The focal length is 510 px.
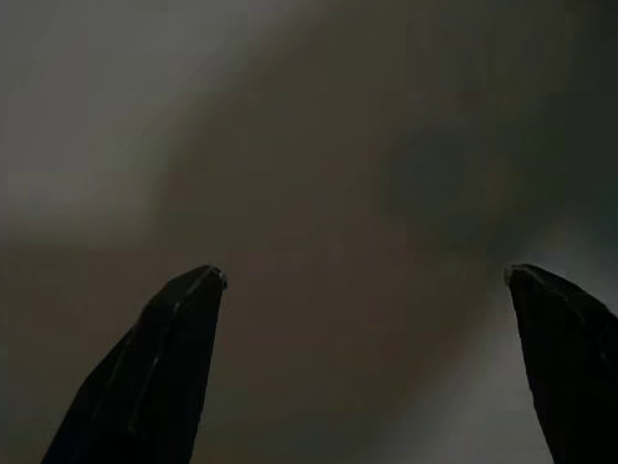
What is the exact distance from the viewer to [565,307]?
8.6cm

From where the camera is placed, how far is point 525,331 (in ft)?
0.33

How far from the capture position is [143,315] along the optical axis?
8.7 centimetres

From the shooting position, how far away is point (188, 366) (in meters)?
0.09

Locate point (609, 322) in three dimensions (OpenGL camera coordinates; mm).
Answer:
(49, -15, -81)

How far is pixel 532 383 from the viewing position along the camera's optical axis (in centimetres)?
9.7

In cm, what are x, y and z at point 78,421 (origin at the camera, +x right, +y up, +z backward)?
(-3.1, -2.5, -6.9)

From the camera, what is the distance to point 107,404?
7.0 centimetres

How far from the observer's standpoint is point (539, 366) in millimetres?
94

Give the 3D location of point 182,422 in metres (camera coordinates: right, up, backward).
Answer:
(-0.021, -0.031, -0.084)

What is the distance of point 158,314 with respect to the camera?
3.27 inches

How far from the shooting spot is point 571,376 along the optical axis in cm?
8.2
